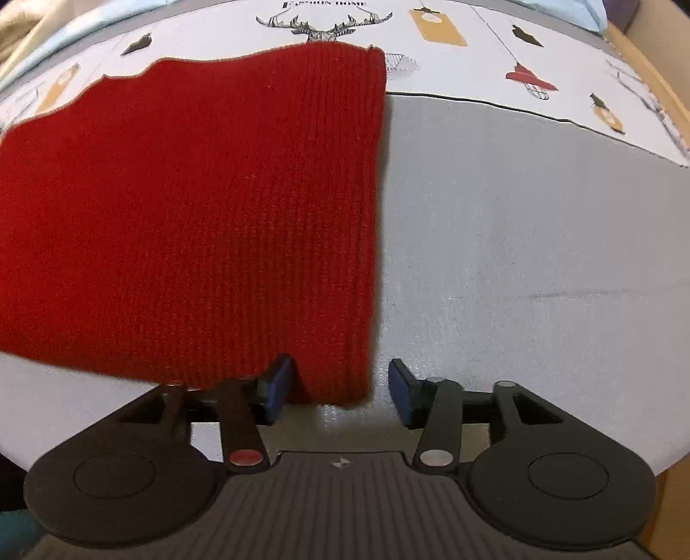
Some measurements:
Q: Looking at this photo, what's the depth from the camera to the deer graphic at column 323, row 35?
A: Around 0.294 meters.
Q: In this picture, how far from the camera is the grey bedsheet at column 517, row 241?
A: Around 0.209 meters.
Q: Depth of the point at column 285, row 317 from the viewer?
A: Around 0.173 meters.
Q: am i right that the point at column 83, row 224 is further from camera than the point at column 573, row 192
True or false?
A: False.
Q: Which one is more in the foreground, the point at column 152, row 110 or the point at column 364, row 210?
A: The point at column 364, row 210.
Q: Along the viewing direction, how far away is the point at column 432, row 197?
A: Around 0.217 meters.
